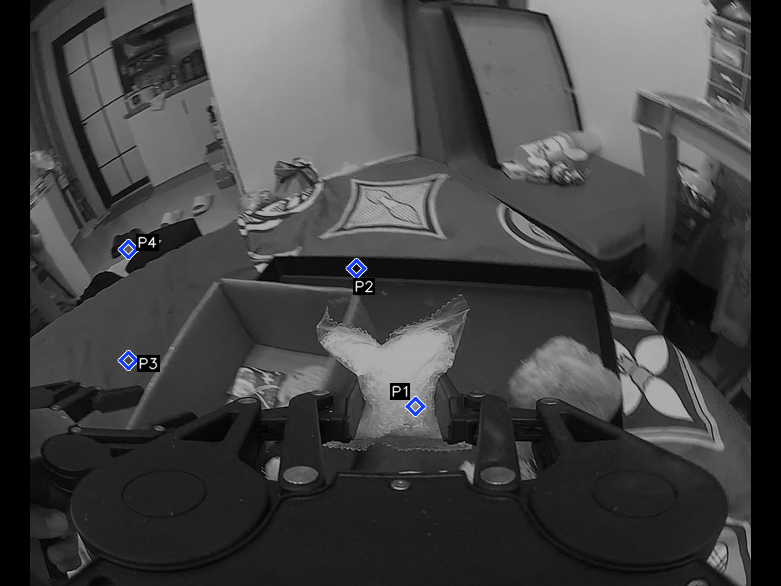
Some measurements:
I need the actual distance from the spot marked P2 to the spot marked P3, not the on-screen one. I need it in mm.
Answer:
About 375mm.
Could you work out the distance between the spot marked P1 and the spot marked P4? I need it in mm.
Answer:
About 2215mm.
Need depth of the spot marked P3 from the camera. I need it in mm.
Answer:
About 371mm.
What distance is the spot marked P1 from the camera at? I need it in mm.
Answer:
About 120mm.
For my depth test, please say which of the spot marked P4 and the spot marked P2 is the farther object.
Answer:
The spot marked P4.
